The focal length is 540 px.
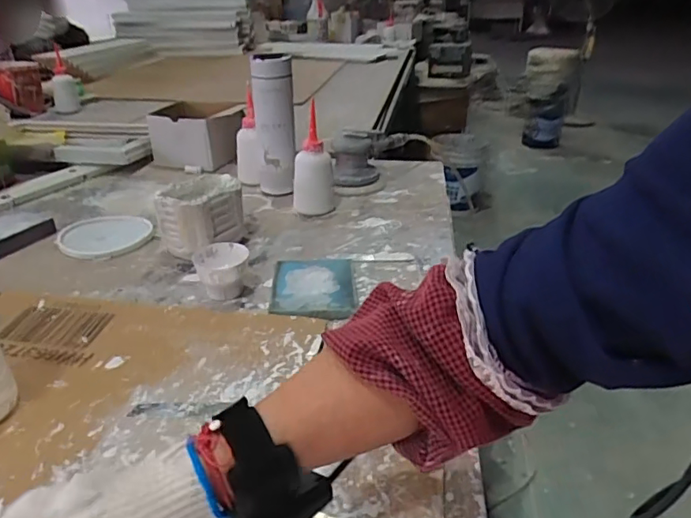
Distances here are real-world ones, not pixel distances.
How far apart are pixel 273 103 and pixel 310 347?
0.456 meters

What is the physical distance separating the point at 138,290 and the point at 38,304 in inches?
4.18

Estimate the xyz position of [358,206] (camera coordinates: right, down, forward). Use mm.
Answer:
(20, -85, 874)

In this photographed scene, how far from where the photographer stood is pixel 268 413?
0.973ft

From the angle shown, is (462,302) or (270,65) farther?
(270,65)

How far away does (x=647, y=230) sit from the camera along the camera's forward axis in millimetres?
231

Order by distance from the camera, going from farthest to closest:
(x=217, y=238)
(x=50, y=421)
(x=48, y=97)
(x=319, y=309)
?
(x=48, y=97), (x=217, y=238), (x=319, y=309), (x=50, y=421)

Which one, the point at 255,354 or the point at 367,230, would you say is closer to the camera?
the point at 255,354

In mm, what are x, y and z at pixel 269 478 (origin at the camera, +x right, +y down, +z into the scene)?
(-41, 117, 289)

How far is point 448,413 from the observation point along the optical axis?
29.2 cm

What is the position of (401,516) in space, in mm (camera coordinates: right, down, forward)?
(38, 177, 371)

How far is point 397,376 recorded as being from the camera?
0.962 ft

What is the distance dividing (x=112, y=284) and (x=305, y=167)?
1.059ft

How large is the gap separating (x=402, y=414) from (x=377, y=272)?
0.392m

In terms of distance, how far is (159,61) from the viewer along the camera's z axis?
8.283 ft

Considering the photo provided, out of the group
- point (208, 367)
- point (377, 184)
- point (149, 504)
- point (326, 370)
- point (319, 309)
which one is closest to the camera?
point (149, 504)

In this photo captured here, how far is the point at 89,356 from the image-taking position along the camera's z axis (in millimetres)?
523

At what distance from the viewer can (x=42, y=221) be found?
29.60 inches

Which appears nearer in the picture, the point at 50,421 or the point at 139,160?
the point at 50,421

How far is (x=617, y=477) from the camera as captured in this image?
1.323 m

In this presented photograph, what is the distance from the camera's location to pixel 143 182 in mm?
977

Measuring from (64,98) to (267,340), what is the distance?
1247mm

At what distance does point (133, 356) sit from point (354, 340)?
30.8 cm
